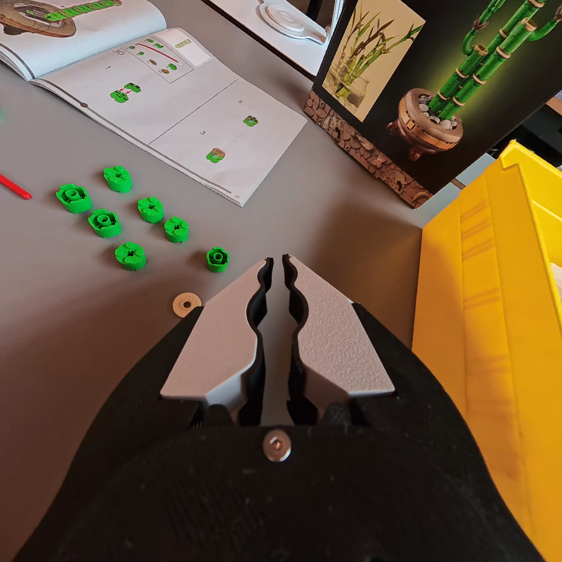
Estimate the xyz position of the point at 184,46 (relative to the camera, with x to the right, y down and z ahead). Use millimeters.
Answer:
(-108, -262, 264)

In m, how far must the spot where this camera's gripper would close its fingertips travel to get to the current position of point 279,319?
0.049

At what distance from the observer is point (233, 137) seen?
241 millimetres

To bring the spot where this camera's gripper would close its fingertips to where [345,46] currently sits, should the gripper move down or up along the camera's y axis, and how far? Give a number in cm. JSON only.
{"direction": "up", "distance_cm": 22.2}

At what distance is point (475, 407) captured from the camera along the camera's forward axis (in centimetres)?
13.1

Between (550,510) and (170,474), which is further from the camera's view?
(550,510)

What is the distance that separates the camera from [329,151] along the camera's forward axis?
0.934ft

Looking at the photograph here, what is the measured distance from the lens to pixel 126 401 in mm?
62

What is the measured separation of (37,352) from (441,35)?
363mm

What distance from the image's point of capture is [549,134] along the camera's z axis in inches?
44.65

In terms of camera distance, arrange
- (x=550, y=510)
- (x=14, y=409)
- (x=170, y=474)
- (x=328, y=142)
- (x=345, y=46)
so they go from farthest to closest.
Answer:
(x=328, y=142) > (x=345, y=46) > (x=14, y=409) > (x=550, y=510) > (x=170, y=474)

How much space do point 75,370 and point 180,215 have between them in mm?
121

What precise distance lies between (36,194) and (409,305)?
306mm

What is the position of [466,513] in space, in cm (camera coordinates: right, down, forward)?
(3.2, 4.1, 4.1)

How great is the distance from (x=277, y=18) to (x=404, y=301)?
1.500ft

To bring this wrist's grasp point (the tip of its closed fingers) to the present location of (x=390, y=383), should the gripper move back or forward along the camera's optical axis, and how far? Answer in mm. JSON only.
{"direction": "back", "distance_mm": 87}

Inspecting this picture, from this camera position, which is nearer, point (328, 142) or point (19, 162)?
point (19, 162)

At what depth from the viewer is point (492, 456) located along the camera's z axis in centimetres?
11.3

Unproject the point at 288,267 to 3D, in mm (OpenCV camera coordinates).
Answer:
(4, -7, 125)

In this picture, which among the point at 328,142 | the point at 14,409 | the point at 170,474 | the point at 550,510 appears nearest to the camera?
the point at 170,474

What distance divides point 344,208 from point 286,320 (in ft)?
0.474

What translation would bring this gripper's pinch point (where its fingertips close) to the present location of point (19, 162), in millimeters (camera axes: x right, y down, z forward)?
(-178, -68, 9)

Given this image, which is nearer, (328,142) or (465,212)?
(465,212)

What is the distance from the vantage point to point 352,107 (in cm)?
26.3

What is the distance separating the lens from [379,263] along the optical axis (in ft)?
0.775

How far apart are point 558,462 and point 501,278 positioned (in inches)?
3.94

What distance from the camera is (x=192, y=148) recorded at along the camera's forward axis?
0.714 feet
